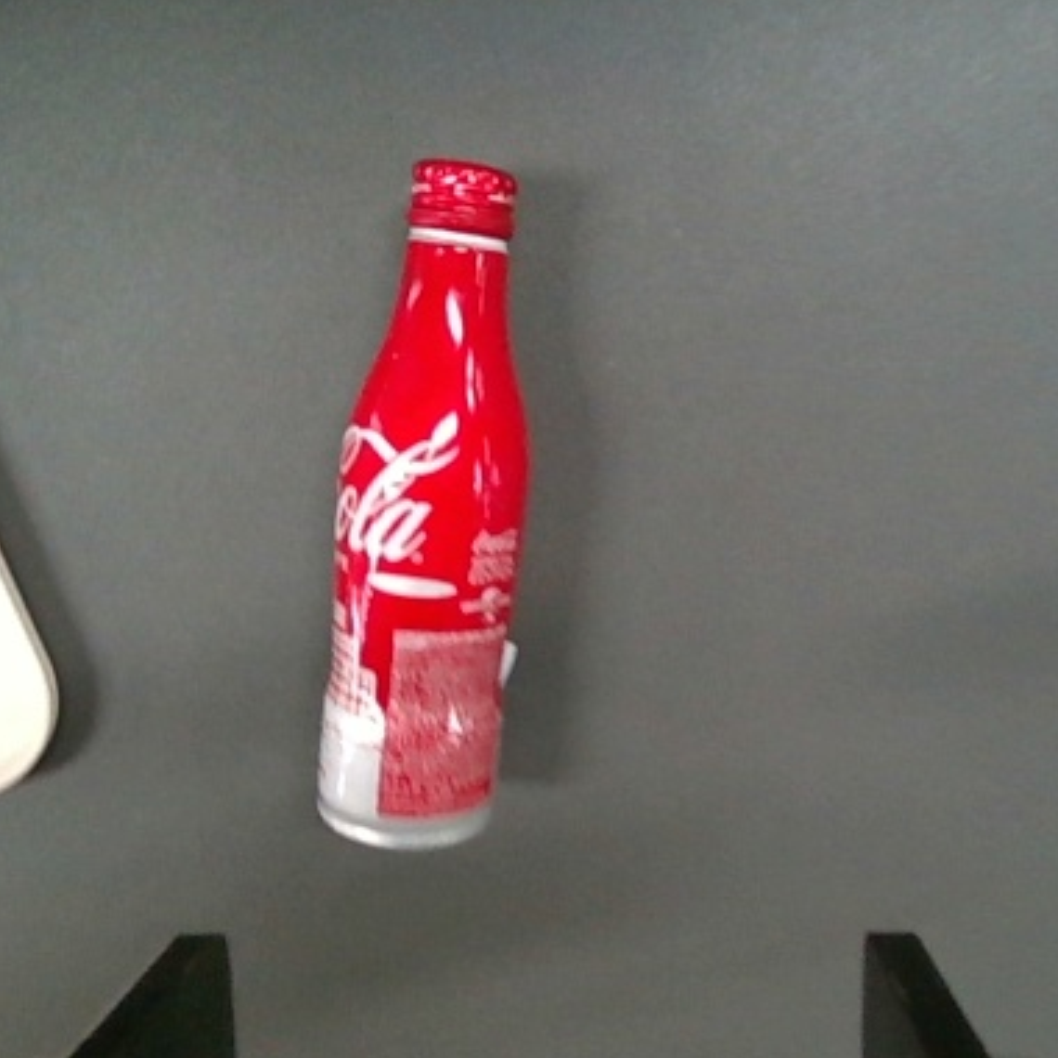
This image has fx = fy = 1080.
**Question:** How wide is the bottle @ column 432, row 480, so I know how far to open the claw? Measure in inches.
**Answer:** 2.0 in.

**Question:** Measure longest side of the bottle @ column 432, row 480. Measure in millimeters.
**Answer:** 185 mm.

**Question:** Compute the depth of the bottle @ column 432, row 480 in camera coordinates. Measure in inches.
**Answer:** 11.0 in.

